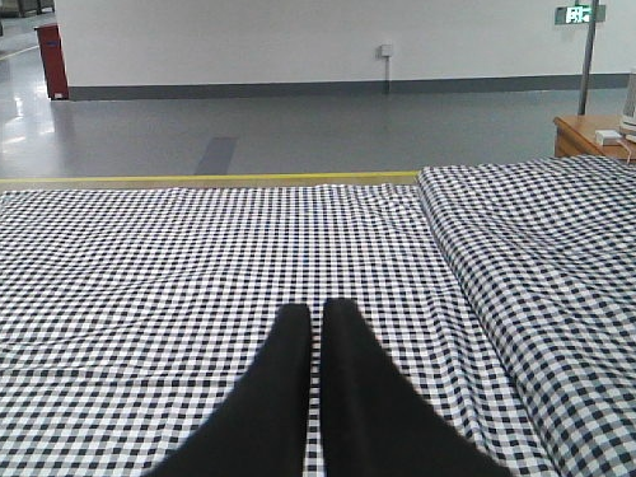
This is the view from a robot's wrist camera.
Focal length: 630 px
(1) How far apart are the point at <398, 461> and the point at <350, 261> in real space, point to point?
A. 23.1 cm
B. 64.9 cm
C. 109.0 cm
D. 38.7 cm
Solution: C. 109.0 cm
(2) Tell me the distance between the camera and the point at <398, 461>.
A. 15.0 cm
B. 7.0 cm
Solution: B. 7.0 cm
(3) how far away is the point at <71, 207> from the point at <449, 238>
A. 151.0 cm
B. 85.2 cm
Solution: B. 85.2 cm
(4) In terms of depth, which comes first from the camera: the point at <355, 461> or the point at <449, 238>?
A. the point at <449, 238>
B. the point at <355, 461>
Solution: B. the point at <355, 461>
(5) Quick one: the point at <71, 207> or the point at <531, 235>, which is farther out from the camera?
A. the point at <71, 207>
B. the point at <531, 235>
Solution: A. the point at <71, 207>
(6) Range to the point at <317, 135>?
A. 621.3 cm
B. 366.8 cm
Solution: B. 366.8 cm
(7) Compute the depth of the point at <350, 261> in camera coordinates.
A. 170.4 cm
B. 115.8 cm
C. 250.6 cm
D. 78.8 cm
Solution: B. 115.8 cm
